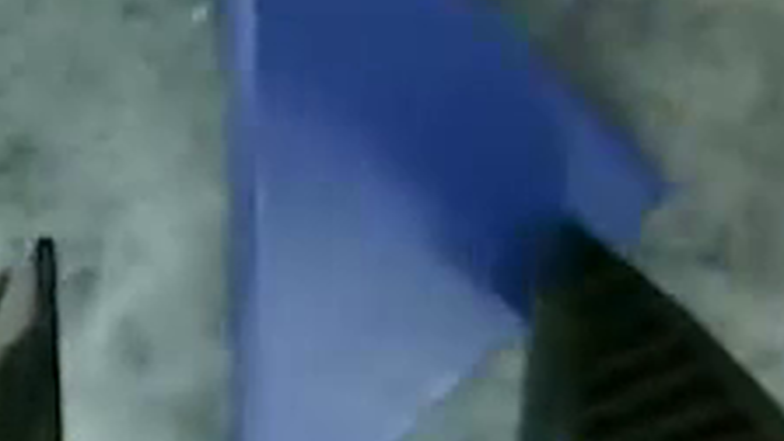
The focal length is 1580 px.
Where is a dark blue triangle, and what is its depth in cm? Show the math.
Location: (362, 169)
Opposite edges: (228, 171), (648, 162)
Size in the image = √((648 − 228)² + (171 − 162)²) = 420 px
Real size ≈ 3.3 cm
Distance = focal length × real size ÷ size in the image = 1580 × 3.3 ÷ 420 = 12.4 cm
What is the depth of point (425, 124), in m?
0.12
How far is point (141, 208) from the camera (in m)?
0.13
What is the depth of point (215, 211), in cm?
12.8
